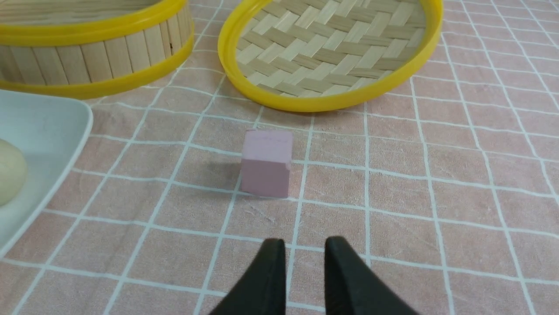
Point to the pink cube. -> column 266, row 162
Estimate the camera's range to the surface at column 222, row 144. Give it in centimetres. Digits only. -> 32.4
